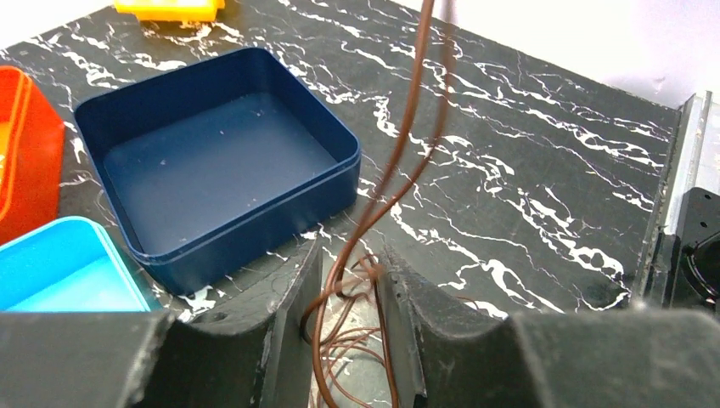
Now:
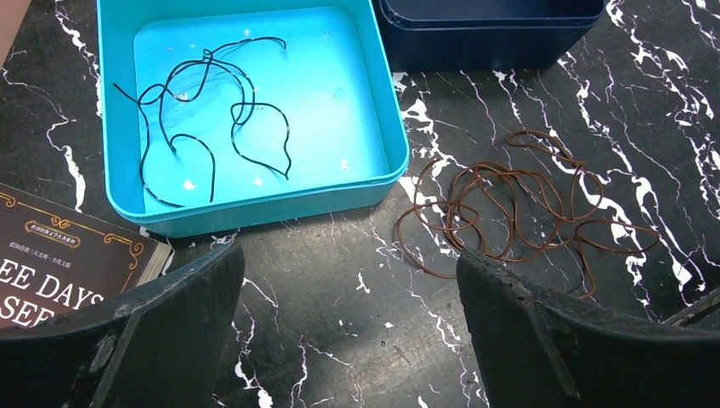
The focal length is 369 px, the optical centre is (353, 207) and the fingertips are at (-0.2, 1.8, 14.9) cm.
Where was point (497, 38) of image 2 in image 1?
[289, 208]
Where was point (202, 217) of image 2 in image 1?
out of view
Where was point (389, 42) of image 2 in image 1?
[160, 277]
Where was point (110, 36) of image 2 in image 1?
out of view
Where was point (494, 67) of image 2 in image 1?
[300, 230]
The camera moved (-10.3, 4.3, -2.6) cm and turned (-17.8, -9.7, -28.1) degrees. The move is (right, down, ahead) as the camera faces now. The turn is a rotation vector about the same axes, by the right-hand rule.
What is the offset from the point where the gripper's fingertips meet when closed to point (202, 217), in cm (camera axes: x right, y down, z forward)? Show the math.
Same point in image 1: out of view, so can't triangulate
Estimated depth ≈ 22.6 cm
Right of the camera = (x - centre x) × depth / focal length = (202 - 353) × 22.6 / 369 = -9.2 cm
Down from the camera = (y - centre y) × depth / focal length = (217 - 207) × 22.6 / 369 = 0.6 cm
Offset = (right, down, depth) - fingertips = (-9.2, 0.6, 22.6) - (-0.2, 1.8, 14.9) = (-9.0, -1.2, 7.7) cm
Is that point where the fingertips would close? no
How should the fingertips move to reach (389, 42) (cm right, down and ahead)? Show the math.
Same point in image 1: (160, 277)
Lens distortion: small
With the camera's turn undone = (160, 277) rotated by (17.8, 9.7, 28.1) degrees = (246, 84)
Shift in x = 246 - 389 = -143 px
Pixels from centre = 246 - 353 = -107 px
Depth = (focal length × move right - pixels from centre × move ahead) / shift = (369 × (-10.3) - (-107) × (-2.6)) / (-143) = (-3800.7 - 278.2) / (-143) = -4078.9 / (-143) = 28.5 cm
Right of the camera ≈ 2.8 cm
Down from the camera ≈ -12.9 cm
Offset = (right, down, depth) - fingertips = (2.8, -12.9, 28.5) - (-0.2, 1.8, 14.9) = (3.0, -14.7, 13.6) cm
Is that point where the fingertips would close? no
